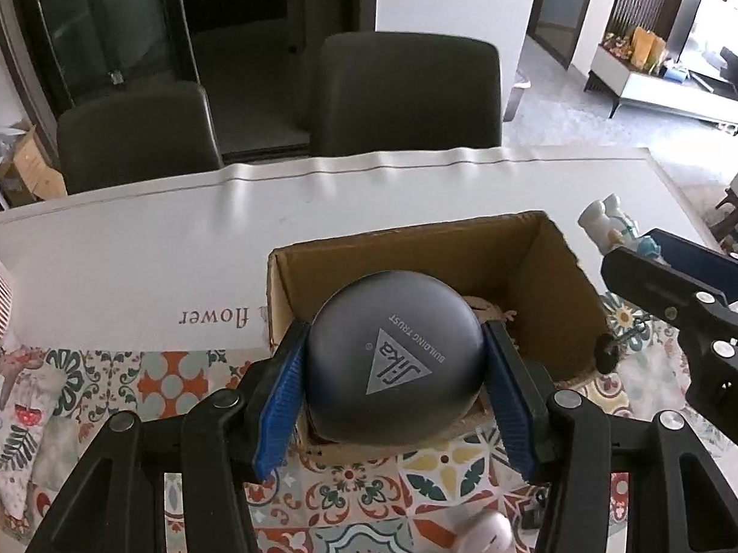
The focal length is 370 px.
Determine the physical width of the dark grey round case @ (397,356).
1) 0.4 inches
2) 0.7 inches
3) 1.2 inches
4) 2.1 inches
4
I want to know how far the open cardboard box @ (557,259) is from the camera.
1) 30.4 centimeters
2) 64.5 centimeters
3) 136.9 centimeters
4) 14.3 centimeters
1
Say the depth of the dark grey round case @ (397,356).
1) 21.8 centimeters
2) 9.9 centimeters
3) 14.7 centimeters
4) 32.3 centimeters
2
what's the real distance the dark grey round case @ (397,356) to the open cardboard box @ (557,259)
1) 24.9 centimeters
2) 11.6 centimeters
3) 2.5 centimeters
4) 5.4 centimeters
1
